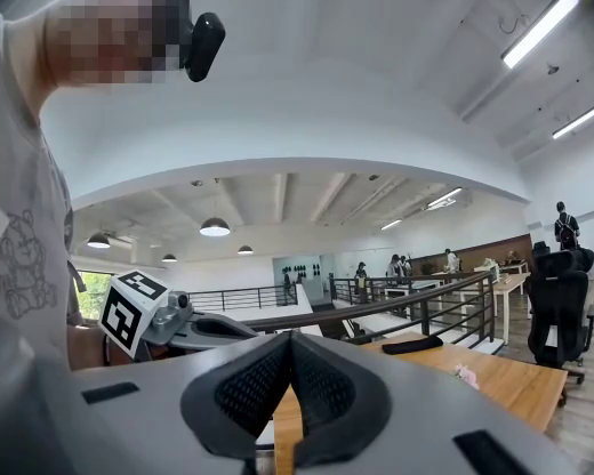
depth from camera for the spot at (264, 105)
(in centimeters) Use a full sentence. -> From where the picture was taken, the spot at (264, 105) is about 141.5 centimeters away.
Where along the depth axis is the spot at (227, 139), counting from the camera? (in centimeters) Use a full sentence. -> Seen from the camera, the spot at (227, 139) lies at a depth of 127.0 centimeters.
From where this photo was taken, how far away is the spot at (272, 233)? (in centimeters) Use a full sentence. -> The spot at (272, 233) appears at a camera distance of 634.7 centimeters.
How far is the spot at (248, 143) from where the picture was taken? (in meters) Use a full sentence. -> The range from the camera to the spot at (248, 143) is 1.279 meters.
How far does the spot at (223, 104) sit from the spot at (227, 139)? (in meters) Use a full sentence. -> A straight line from the spot at (227, 139) to the spot at (223, 104) would be 0.518 meters long.
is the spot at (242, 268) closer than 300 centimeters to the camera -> no
